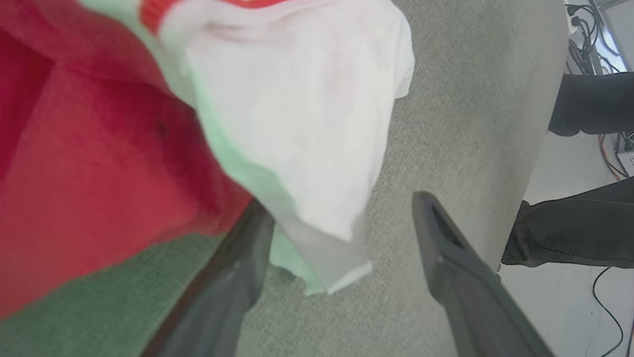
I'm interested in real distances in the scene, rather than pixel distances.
Tell me how far it is between the spot at (273, 337) and the spot at (421, 343).

Between the spot at (273, 337) and the spot at (421, 343), the distance is 0.097m.

Tell me how far it is between the spot at (479, 213) and the spot at (199, 312).

Between the spot at (479, 213) and the spot at (199, 312), the distance is 0.217m.

Tell me how far it is between the spot at (609, 96) and the spot at (134, 315).

Between the spot at (609, 96) and the spot at (134, 315), the distance is 0.890m.

I'd like the distance from the camera to the spot at (273, 337).

The distance from the camera to the spot at (273, 337) is 0.143m.

